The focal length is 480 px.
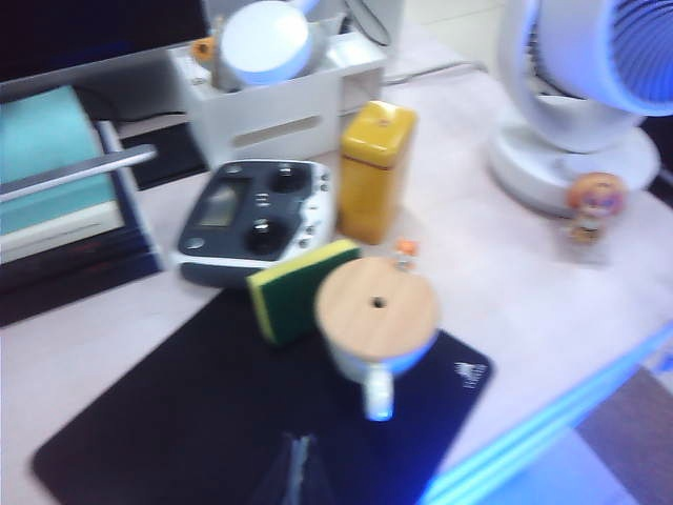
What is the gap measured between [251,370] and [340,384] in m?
0.083

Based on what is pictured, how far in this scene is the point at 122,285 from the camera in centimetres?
50.5

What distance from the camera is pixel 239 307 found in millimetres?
489

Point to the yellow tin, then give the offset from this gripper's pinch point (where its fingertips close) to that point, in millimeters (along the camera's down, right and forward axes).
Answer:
[375,169], offset (-121, 39, 378)

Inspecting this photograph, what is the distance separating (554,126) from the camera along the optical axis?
1.897ft

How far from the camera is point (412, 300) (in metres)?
0.405

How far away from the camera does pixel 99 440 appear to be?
399 millimetres

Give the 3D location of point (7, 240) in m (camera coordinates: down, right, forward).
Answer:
(-0.013, -0.317, 0.450)

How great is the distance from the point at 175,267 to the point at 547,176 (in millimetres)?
442

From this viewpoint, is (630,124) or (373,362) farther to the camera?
(630,124)

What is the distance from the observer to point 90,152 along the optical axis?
0.488m

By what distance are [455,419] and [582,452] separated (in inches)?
35.76

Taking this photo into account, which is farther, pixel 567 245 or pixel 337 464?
pixel 567 245

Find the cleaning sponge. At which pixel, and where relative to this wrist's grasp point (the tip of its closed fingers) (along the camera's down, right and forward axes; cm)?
[300,289], offset (-0.5, -3.2, 34.3)

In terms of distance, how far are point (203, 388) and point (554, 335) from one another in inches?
13.72

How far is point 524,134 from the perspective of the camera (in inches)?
24.03

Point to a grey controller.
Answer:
(258, 216)

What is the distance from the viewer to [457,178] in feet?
2.096

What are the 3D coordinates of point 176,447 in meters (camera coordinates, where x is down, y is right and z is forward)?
(0.161, -0.140, 0.398)

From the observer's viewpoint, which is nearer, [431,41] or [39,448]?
[39,448]
